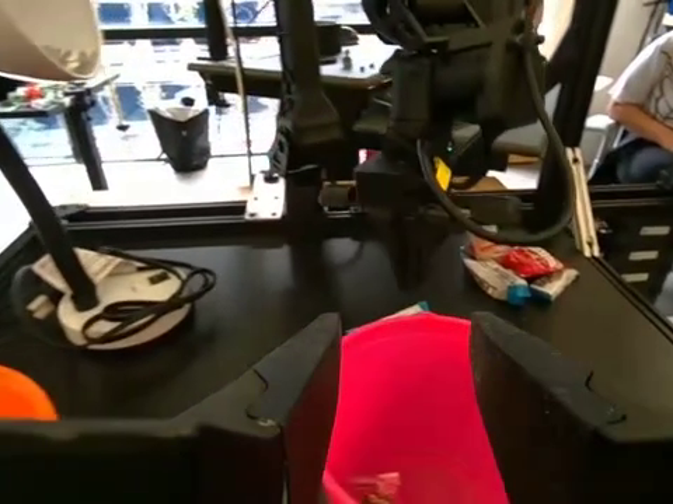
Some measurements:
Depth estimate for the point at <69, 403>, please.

38.7 cm

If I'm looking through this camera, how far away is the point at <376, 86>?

88.4 cm

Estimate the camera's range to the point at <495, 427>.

8.7 cm

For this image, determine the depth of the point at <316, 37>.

55.0 cm

